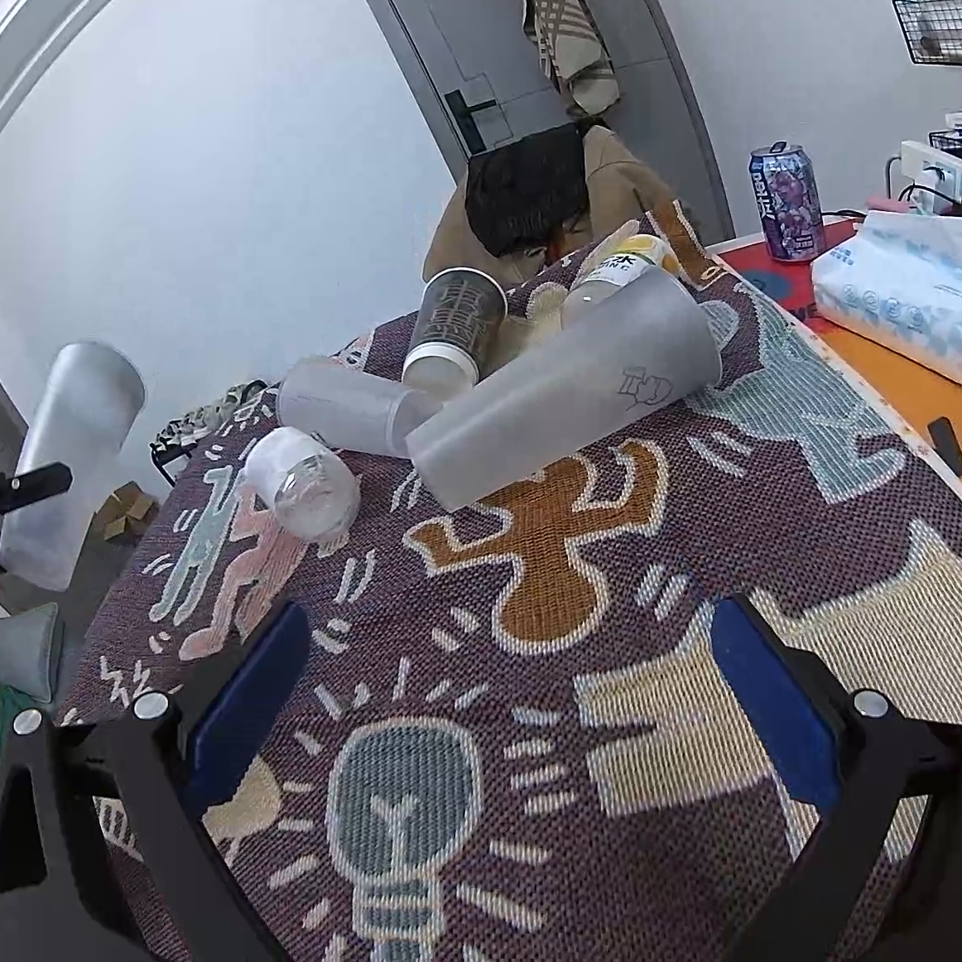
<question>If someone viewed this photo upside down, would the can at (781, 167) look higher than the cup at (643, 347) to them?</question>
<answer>No.</answer>
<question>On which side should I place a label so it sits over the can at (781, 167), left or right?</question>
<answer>Right.</answer>
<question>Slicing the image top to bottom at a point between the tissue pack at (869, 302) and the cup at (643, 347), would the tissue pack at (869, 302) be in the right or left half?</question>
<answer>Right.</answer>
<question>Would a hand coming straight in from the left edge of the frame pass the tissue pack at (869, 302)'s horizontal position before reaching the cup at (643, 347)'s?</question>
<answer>No.</answer>
